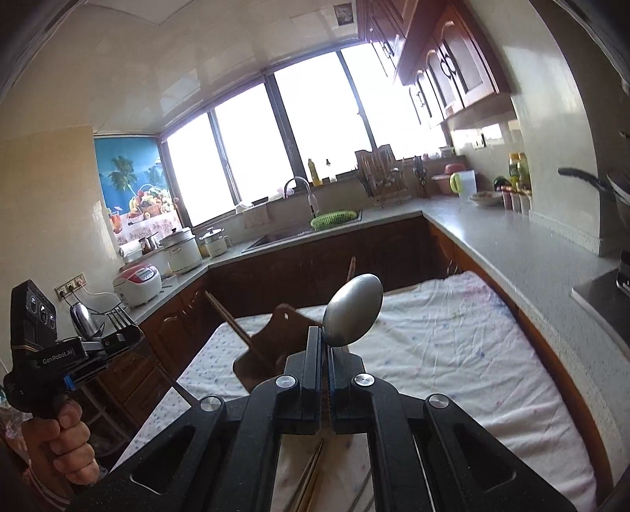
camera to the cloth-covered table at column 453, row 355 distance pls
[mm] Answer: The cloth-covered table at column 453, row 355 sits about 334mm away.
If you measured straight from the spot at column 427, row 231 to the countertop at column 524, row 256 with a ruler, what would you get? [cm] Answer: Estimated: 74.7cm.
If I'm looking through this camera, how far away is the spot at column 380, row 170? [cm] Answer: The depth is 139.4cm.
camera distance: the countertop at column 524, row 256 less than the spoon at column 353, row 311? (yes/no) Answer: No.
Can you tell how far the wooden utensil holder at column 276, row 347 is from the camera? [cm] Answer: The depth is 31.6cm.
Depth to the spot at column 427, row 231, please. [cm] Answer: Depth: 114.0cm.
